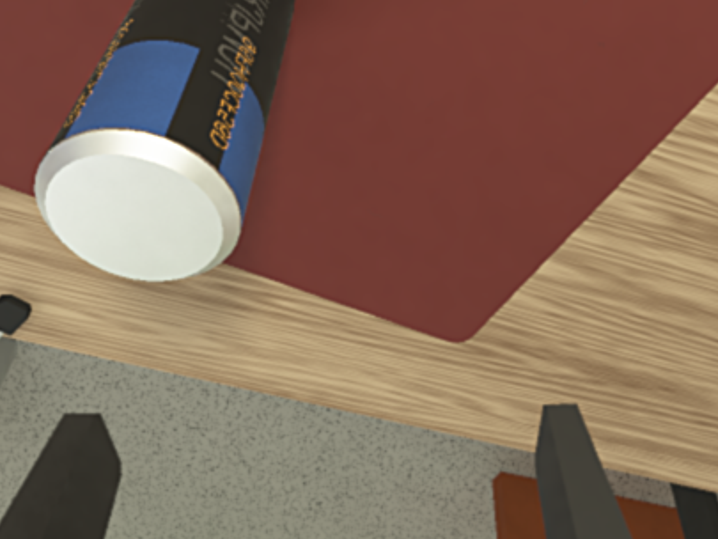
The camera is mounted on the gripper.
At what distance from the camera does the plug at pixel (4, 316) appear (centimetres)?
About 43.2 cm
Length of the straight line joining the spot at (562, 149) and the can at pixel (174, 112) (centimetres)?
About 20.4 cm
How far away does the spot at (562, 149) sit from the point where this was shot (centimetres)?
About 33.7 cm
